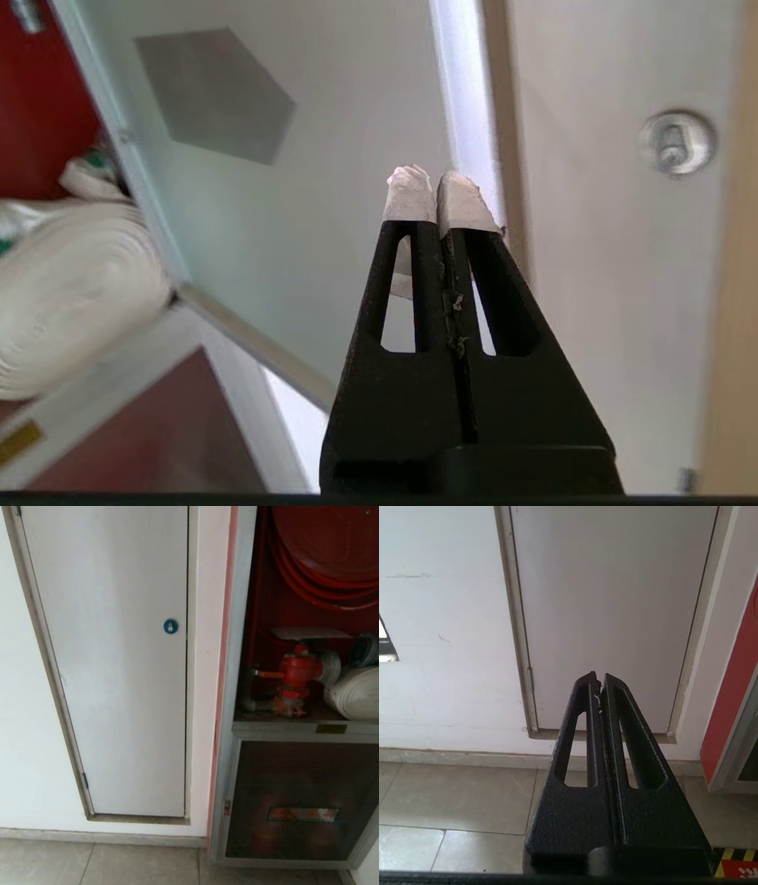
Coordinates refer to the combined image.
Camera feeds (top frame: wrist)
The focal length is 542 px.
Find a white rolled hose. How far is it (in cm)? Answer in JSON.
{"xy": [50, 294], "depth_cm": 68.2}
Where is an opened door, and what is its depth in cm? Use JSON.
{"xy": [269, 123], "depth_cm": 45.5}
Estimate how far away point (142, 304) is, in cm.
76.4
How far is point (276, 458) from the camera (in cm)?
96.5
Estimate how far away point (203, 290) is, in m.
0.767
